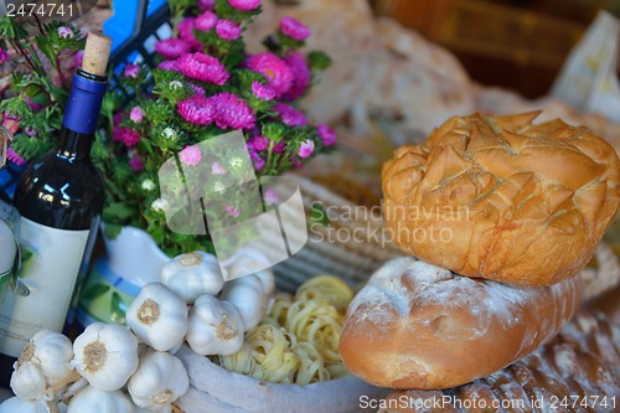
- camera depth of point (223, 35): 94.3 cm
- Euclidean distance the cork @ (97, 53) to the white flower pot @ (119, 277): 22.4 cm
- camera-to-white flower pot @ (119, 277) distance: 98.2 cm
